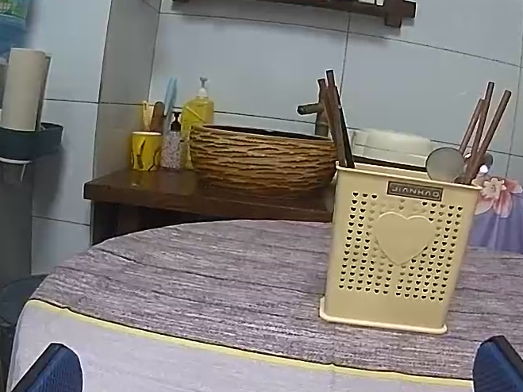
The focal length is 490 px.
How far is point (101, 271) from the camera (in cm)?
51.9
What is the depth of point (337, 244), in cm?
45.8
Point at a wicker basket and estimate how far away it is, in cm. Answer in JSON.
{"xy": [235, 157], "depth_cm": 106.7}
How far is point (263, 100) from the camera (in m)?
1.454
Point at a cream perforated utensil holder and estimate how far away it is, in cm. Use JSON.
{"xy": [402, 228], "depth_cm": 44.5}
